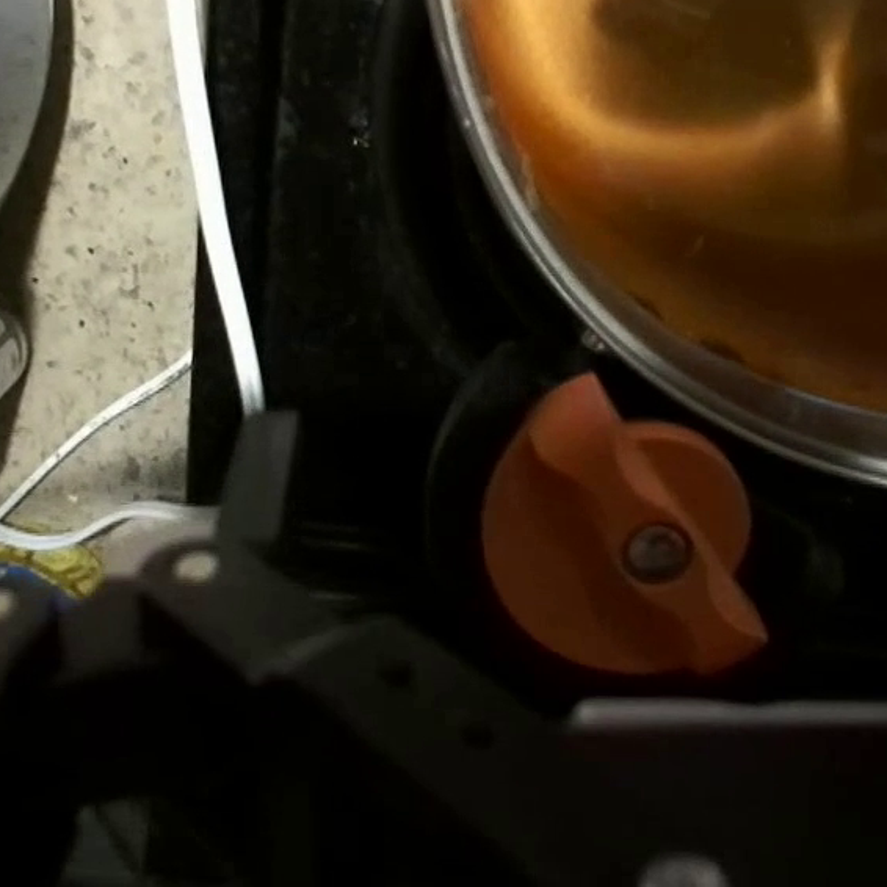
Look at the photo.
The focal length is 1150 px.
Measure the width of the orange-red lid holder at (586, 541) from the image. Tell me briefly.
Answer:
Just about 60 mm.
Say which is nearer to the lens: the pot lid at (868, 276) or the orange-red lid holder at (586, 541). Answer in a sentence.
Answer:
That would be the orange-red lid holder.
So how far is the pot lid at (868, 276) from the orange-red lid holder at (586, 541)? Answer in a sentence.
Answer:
They're about 166 mm apart.
